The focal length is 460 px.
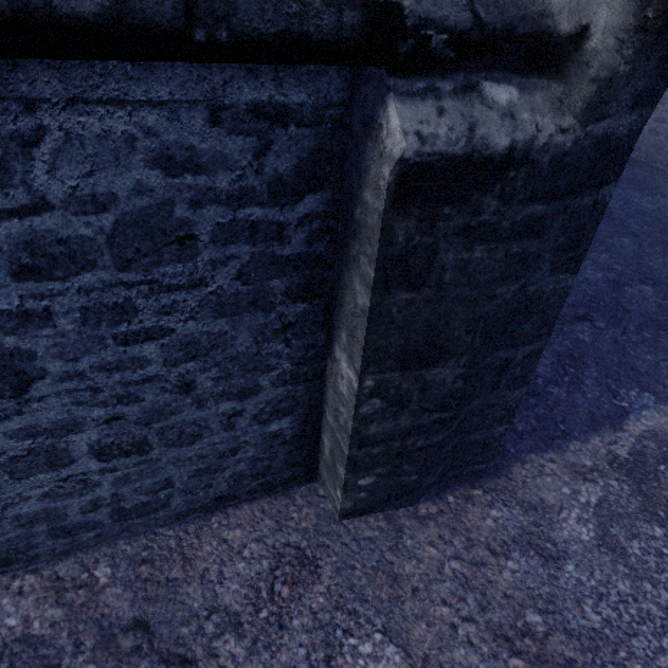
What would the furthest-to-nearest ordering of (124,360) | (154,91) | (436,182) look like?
(124,360), (436,182), (154,91)

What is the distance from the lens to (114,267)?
1.86 metres

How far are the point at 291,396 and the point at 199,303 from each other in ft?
2.92

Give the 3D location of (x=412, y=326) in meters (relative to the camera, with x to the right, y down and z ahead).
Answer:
(0.37, -0.04, 2.19)

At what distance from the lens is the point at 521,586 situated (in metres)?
2.96

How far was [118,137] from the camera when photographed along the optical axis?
1566mm

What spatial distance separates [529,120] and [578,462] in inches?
115

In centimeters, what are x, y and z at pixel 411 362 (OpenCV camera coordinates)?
(39, 14, 236)

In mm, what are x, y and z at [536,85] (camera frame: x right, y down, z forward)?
(810, -996, 1768)

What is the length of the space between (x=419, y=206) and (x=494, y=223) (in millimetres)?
383

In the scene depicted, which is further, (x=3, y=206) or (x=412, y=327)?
(x=412, y=327)

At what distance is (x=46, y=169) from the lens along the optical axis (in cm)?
155

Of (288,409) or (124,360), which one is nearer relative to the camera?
(124,360)

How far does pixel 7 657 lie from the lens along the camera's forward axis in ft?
8.25

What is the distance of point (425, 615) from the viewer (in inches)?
110

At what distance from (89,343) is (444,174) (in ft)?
5.44

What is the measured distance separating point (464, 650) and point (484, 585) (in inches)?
15.5

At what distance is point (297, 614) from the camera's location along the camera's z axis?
2.76 meters

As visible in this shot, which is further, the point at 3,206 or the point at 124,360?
the point at 124,360

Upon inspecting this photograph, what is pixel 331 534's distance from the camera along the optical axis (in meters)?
3.12

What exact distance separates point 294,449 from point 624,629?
7.24 ft

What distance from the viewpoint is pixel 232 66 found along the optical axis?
1587 millimetres

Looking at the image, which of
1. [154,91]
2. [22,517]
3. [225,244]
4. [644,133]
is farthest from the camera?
[644,133]
